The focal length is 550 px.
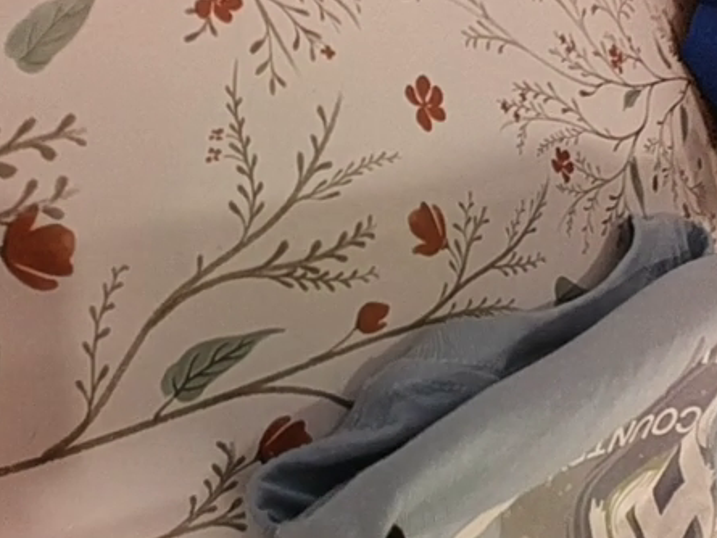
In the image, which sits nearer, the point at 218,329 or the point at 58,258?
the point at 58,258

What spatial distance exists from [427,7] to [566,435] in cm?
13.8

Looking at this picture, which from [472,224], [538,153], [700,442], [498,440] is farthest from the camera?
[700,442]

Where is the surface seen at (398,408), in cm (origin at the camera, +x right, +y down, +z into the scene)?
(1.1, 3.7, 14.2)

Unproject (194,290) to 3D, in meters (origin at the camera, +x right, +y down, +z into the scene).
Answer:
(-0.037, 0.005, 0.119)

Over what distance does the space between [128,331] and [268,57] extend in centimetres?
7.5

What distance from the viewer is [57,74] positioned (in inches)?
4.00

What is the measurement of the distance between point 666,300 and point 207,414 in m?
0.16

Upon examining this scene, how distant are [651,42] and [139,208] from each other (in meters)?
0.30

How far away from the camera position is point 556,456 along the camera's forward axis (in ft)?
0.45

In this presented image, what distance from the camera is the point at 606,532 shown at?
184mm

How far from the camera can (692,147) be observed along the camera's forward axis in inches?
11.81

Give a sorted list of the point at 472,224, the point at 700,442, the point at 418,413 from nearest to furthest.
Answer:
the point at 418,413, the point at 472,224, the point at 700,442

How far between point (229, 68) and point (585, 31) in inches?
7.17

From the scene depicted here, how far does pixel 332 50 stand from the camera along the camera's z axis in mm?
144

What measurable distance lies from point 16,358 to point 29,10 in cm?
7.5

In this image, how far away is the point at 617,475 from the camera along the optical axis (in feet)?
0.61

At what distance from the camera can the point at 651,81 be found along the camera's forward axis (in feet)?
0.88

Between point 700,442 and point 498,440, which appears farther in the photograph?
point 700,442

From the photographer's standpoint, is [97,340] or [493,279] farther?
[493,279]

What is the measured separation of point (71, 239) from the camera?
0.10 metres

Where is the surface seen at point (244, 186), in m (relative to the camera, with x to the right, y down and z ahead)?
(-0.027, -0.020, 0.127)

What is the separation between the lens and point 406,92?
0.16 metres
